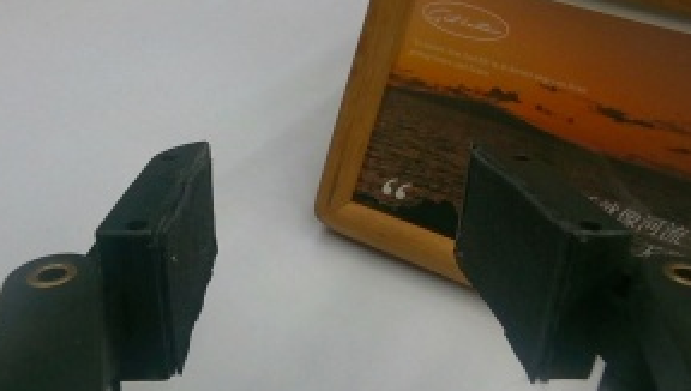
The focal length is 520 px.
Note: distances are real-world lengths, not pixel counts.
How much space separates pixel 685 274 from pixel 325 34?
30.4 cm

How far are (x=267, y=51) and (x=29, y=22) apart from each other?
0.160m

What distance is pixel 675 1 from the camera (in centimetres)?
16.3

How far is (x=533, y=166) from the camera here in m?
0.099

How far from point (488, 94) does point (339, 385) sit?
11.3cm

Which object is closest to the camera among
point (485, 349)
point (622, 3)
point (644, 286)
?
point (644, 286)

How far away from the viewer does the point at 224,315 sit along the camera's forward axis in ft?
0.624

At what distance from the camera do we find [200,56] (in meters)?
0.317

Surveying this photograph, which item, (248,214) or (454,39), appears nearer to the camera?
(454,39)

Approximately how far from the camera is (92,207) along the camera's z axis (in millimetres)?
220

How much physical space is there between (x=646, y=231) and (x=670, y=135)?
0.032 m

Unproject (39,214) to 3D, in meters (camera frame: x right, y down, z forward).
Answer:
(-0.132, 0.008, 0.214)

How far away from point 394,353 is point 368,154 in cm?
7.6

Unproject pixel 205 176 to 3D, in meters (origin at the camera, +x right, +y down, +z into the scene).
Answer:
(-0.028, -0.004, 0.101)

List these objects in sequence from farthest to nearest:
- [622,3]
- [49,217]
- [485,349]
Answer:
[49,217] > [485,349] > [622,3]

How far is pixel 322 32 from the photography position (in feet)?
1.156

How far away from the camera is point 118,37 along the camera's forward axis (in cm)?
32.5

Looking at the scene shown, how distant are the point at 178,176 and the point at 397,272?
0.448ft

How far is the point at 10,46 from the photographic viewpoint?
306mm

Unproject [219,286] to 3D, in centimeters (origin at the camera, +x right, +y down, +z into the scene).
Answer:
(-4.9, 3.6, 19.9)

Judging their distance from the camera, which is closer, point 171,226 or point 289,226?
point 171,226

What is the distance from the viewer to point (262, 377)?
175 mm
